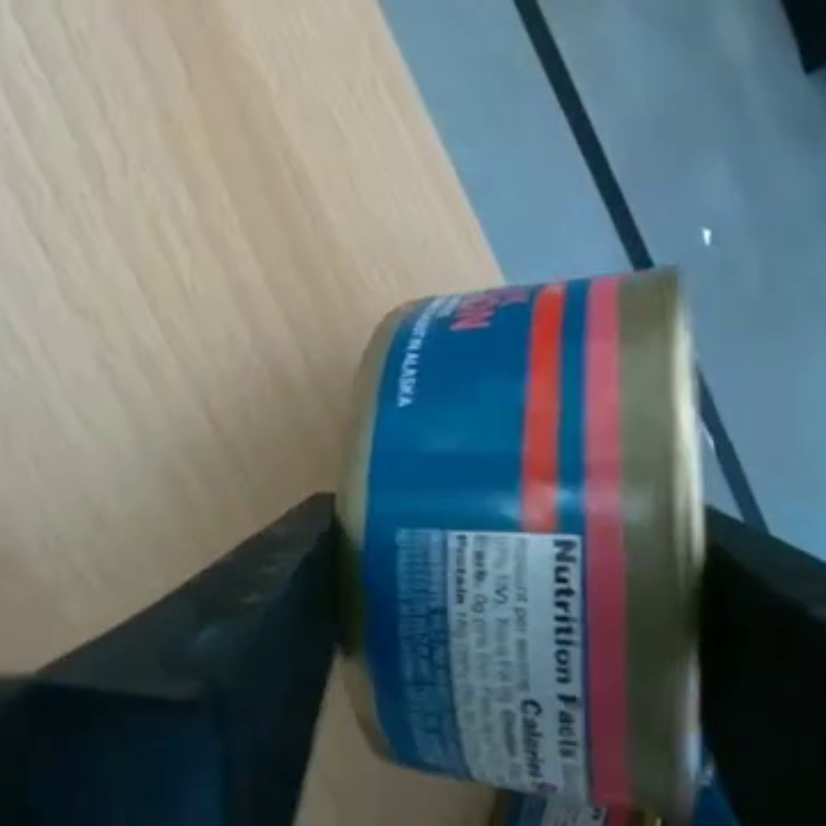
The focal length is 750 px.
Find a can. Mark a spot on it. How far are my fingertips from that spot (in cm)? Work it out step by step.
Where the fingertips would meet: pixel (488, 541), depth ≈ 10.9 cm
Can: pixel (524, 512), depth ≈ 8.5 cm
Forward = object depth - fingertip depth = 8.5 - 10.9 = -2.4 cm
Right of the fingertips ≈ 0.2 cm
Down from the fingertips ≈ -0.7 cm
Total distance = sqrt(forward^2 + right^2 + down^2) = sqrt((-2.4)^2 + 0.2^2 + (-0.7)^2) = 2.5 cm
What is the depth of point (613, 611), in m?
0.082
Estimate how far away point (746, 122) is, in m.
1.819
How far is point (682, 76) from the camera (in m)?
1.693
